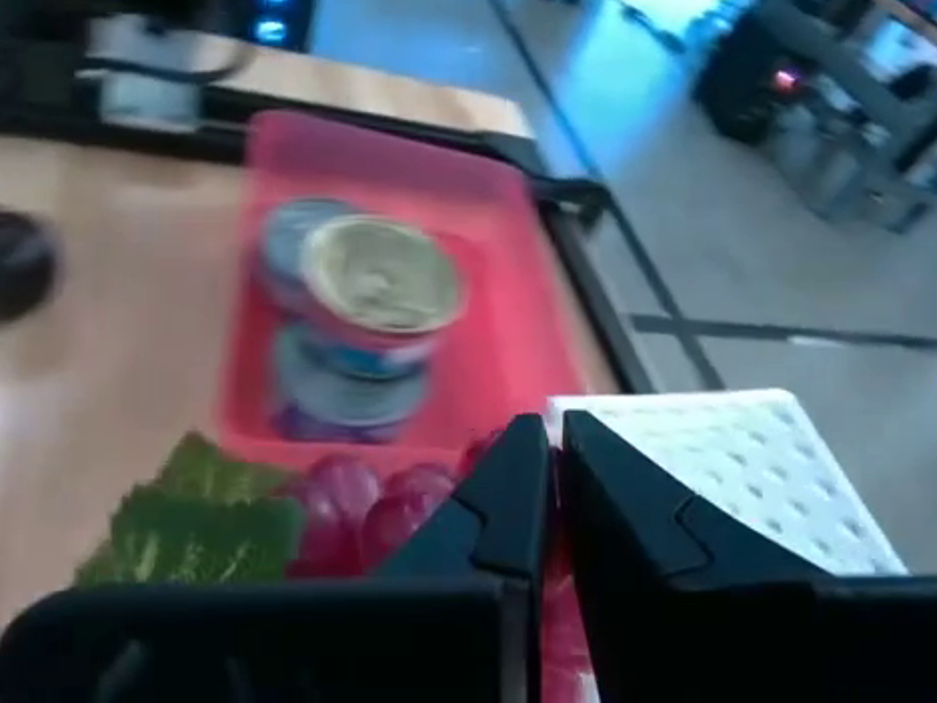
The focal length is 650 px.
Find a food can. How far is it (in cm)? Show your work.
Location: (379, 273)
Edge pixels: (382, 219), (382, 377)
Span in the image = 377 - 219 = 158 px
True span ≈ 8.9 cm
Distance = focal length * true span / span in the image = 650 * 8.9 / 158 = 36.6 cm
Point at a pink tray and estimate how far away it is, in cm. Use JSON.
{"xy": [455, 193], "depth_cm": 49.7}
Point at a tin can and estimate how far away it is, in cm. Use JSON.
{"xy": [303, 213], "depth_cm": 41.7}
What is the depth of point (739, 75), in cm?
327.1
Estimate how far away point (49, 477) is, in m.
0.289
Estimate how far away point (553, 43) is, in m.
3.340
